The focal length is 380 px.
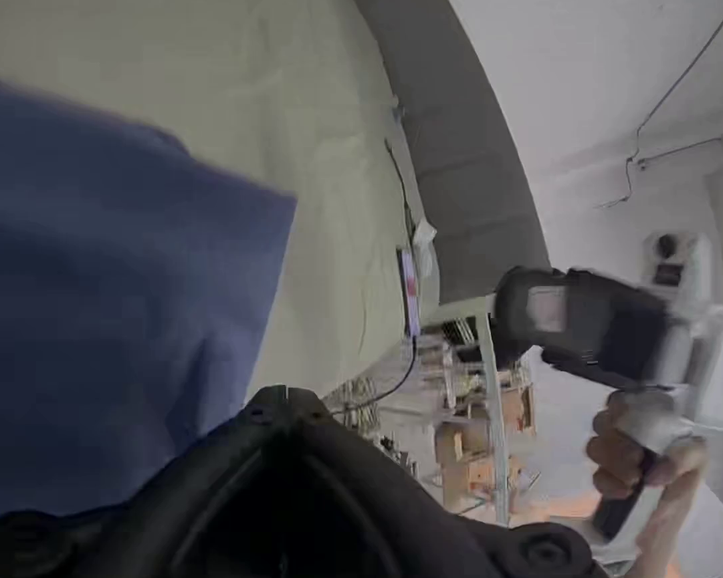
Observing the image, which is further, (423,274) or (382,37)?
(382,37)

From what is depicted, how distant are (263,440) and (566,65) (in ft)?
8.71

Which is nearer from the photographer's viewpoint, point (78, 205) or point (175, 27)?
point (78, 205)

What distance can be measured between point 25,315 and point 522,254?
93.0 cm

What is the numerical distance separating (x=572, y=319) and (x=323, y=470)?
0.15 metres

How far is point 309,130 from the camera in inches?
15.09

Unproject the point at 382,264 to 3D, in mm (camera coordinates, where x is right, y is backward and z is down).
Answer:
(33, -583, -37)

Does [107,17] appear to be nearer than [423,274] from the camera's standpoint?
Yes

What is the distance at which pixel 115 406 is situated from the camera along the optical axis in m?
0.12

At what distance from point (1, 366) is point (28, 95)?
105 mm

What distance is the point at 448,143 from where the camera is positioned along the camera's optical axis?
2.980 feet

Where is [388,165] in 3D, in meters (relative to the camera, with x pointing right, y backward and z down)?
(0.060, -0.758, -0.254)

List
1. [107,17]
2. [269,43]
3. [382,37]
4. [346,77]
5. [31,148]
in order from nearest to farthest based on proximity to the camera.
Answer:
1. [31,148]
2. [107,17]
3. [269,43]
4. [346,77]
5. [382,37]

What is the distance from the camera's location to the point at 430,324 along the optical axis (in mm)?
932

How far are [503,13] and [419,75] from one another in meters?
1.00

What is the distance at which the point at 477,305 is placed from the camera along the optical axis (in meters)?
0.90

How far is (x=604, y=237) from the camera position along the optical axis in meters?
3.68

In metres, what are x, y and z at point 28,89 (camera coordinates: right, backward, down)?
(-0.129, -0.093, -0.076)

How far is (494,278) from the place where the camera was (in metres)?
0.89

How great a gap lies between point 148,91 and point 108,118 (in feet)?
0.13

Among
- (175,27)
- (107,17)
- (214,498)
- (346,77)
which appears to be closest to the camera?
(214,498)

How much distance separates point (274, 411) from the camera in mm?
95

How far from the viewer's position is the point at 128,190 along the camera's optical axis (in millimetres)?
141
